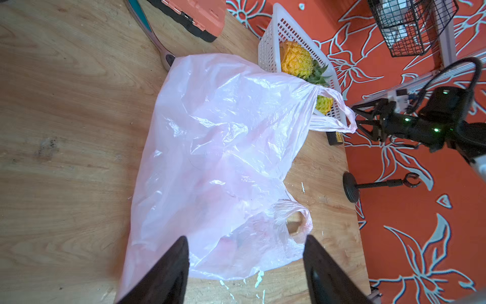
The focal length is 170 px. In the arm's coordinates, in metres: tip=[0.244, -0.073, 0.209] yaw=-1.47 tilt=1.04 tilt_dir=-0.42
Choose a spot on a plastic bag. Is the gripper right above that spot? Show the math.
Plastic bag: pixel (228, 131)
Spot straight below the gripper: (165, 230)
Error right in the picture ≈ 0.077 m
Error up in the picture ≈ 0.142 m
Picture right, in the arm's axes = (cos(yaw), sin(yaw)) = (cos(-1.47), sin(-1.47)) = (0.101, -0.995)
Picture up, in the arm's axes = (-sin(yaw), cos(yaw)) = (0.995, 0.101)
Move = error right × picture right + error up × picture up = 0.077 × (0.101, -0.995) + 0.142 × (0.995, 0.101) = (0.149, -0.062) m
New position = tip + move = (0.244, -0.073) + (0.149, -0.062) = (0.393, -0.135) m
Length of the move = √(0.149² + (-0.062)²) = 0.161 m
Lined up (within 0.02 m)? 0.161 ≥ 0.02, so no
